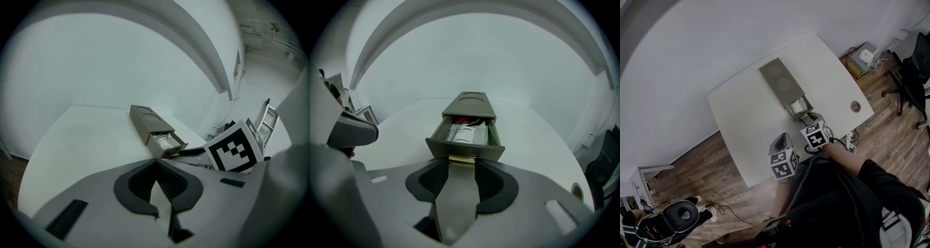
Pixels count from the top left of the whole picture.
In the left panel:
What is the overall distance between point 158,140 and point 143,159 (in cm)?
8.2

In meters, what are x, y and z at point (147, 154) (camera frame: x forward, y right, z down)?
(0.227, -0.023, 0.101)

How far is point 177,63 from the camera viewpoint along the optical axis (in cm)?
45.2

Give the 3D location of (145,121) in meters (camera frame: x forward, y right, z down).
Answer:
(0.273, -0.036, -0.010)

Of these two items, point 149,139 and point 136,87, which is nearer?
point 149,139

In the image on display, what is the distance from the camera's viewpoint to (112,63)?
299 millimetres

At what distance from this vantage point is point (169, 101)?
620mm

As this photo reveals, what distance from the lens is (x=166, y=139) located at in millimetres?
270

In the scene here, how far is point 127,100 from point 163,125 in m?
0.33

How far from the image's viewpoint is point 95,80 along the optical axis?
0.30 meters

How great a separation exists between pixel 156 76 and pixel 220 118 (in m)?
1.85

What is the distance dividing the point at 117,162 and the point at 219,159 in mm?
216

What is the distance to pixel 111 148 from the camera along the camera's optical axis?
200mm

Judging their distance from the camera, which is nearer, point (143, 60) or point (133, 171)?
point (133, 171)

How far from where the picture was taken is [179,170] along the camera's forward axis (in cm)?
6.5

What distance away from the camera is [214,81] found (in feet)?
2.43
